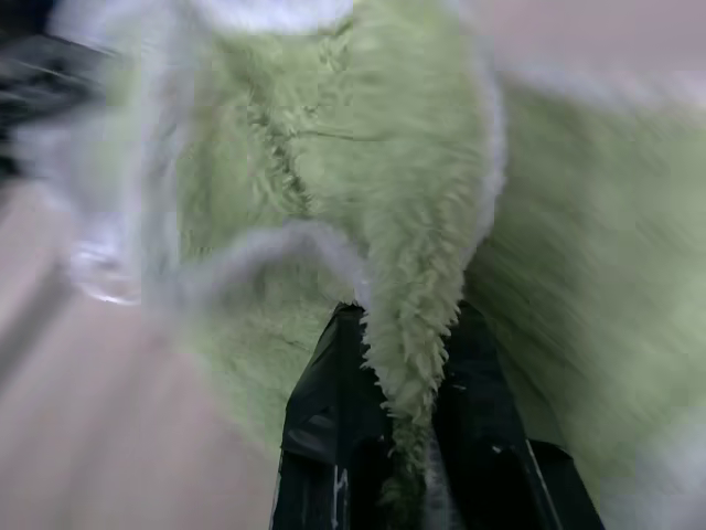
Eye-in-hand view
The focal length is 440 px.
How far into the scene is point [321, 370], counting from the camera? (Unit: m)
0.062 m
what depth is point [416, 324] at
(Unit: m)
0.063 m
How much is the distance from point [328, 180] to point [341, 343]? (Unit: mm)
41 mm
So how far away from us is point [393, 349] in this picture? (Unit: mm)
63 mm
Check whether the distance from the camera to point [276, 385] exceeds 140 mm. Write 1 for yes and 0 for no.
0
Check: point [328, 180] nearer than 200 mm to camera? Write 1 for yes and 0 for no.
1
